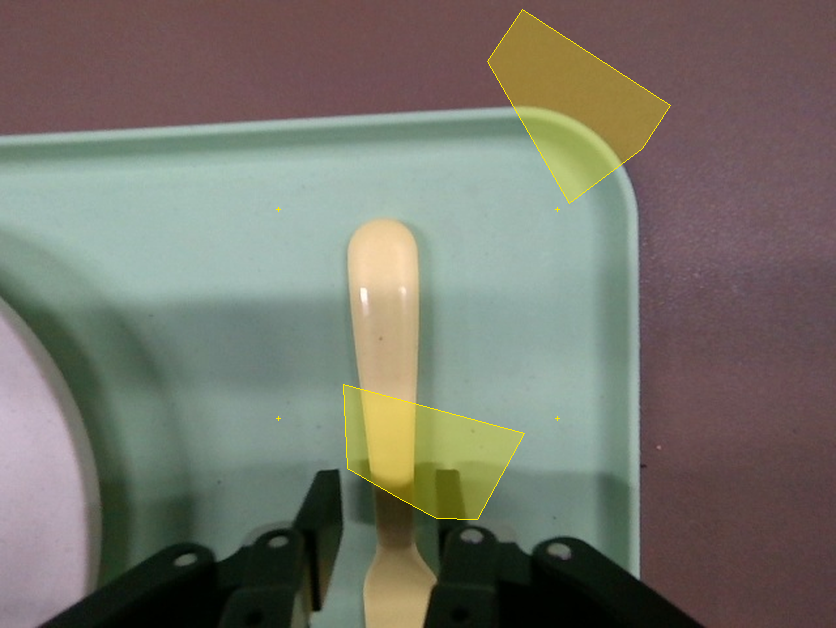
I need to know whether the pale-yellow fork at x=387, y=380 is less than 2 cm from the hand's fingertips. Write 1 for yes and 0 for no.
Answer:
0
